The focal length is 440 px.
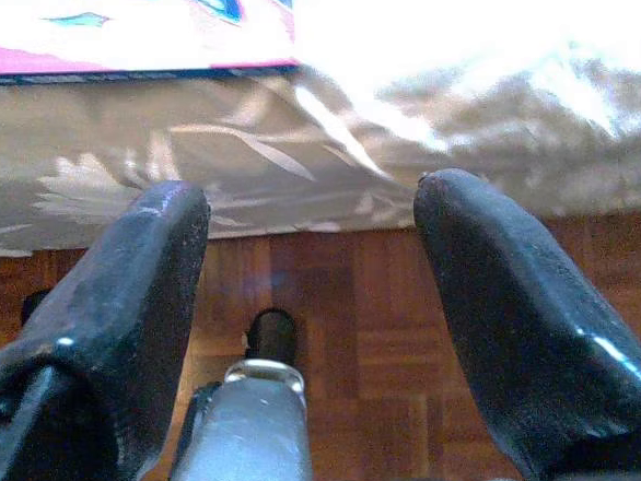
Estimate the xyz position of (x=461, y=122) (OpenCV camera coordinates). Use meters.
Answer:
(0.092, -0.078, 0.287)

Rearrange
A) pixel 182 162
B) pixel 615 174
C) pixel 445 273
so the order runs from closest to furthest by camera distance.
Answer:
pixel 445 273
pixel 182 162
pixel 615 174

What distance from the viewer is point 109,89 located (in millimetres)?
253

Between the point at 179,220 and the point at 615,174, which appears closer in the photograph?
the point at 179,220

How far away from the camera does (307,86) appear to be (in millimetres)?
261

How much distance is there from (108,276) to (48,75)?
0.804ft

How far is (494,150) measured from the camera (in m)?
0.32

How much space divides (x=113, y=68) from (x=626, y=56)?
1.022ft

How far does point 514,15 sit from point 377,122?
10.1 cm

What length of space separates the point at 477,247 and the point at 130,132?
252 mm

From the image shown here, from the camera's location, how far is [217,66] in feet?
0.82

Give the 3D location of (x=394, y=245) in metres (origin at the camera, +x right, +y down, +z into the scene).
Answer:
(0.115, 0.008, 0.692)

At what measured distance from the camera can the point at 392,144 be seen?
0.29 m

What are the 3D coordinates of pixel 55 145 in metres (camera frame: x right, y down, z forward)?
(-0.171, -0.061, 0.271)

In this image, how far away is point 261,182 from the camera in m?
0.34

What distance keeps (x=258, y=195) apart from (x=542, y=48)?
22.7 centimetres

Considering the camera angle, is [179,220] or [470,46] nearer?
[179,220]

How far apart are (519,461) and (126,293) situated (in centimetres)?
6.4

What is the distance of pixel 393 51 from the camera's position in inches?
10.27

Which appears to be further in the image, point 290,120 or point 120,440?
point 290,120

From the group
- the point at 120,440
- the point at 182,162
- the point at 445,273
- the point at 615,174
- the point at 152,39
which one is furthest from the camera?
the point at 615,174

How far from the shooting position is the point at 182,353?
8.3cm

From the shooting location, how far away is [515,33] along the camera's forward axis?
25.9 cm
